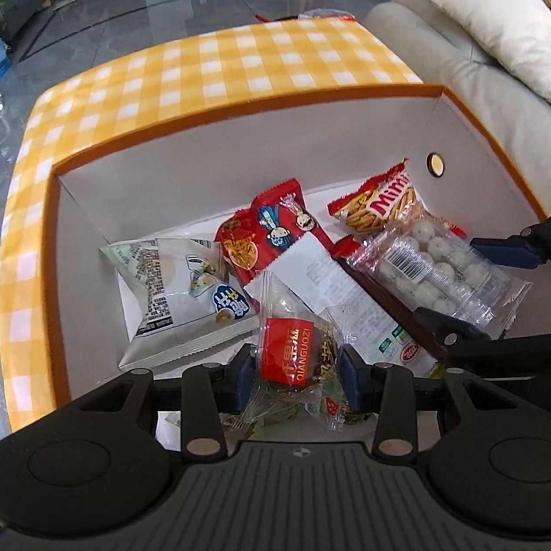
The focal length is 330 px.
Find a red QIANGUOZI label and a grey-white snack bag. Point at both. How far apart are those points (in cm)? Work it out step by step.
Red QIANGUOZI label: at (294, 358), depth ≈ 12.2 cm
Grey-white snack bag: at (172, 297), depth ≈ 18.4 cm
Offset across the image ≈ 7.6 cm
Depth offset = 18.4 − 12.2 = 6.2 cm
Straight-line distance = √(offset across the image² + depth offset²) = √(7.6² + 6.2²) = 9.8 cm
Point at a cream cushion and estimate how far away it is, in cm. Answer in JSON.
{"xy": [514, 43], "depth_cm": 39.0}
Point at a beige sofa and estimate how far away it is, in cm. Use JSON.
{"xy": [466, 70], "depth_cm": 47.7}
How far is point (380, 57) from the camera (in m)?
0.406
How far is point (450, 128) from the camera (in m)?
0.225
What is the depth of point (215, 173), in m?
0.220
